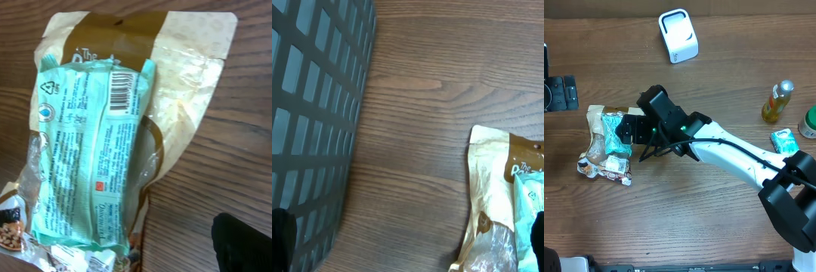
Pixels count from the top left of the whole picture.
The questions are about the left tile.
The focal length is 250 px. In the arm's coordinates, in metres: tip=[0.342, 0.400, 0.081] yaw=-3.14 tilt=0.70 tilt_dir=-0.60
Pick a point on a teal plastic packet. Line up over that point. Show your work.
Teal plastic packet: at (87, 150)
Spot straight below the gripper: (181, 182)
Error right in the picture ≈ -0.042 m
Error up in the picture ≈ 0.023 m
Picture right, in the arm's axes = (cos(yaw), sin(yaw)) = (cos(-3.14), sin(-3.14)) = (-1.000, -0.002)
Picture up, in the arm's axes = (-sin(yaw), cos(yaw)) = (0.002, -1.000)
Move = error right * picture right + error up * picture up = -0.042 * (-1.000, -0.002) + 0.023 * (0.002, -1.000) = (0.042, -0.023) m
Goal = tip + move = (0.342, 0.400) + (0.042, -0.023) = (0.384, 0.377) m
Distance to move = sqrt(0.042^2 + (-0.023)^2) = 0.048 m
Lined up before moving (within 0.02 m)? 0.048 >= 0.02, so no
